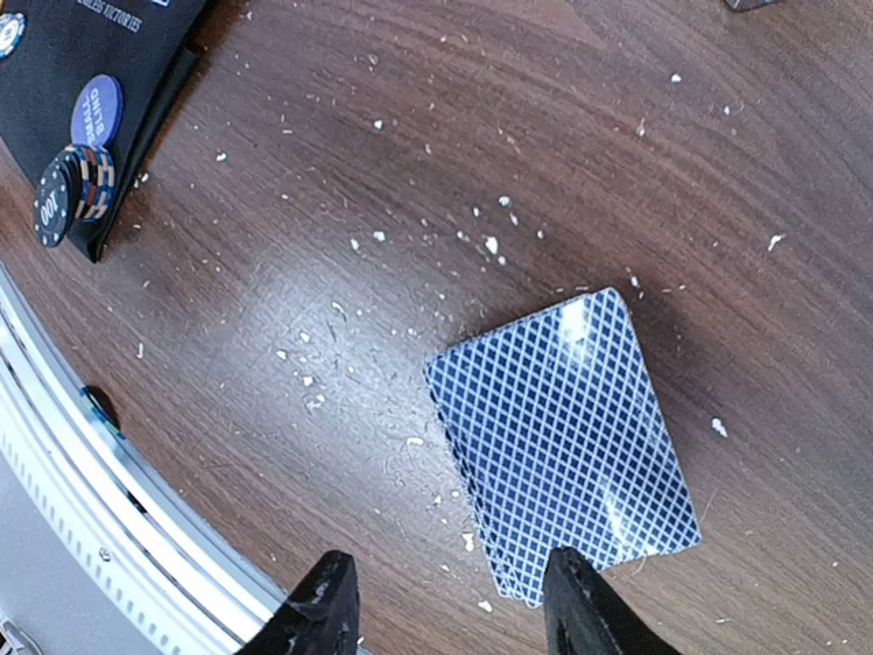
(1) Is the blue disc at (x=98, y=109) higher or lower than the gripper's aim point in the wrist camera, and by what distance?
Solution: up 0.120 metres
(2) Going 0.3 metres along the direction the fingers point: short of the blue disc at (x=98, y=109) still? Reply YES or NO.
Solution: NO
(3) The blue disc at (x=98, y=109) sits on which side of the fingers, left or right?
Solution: left
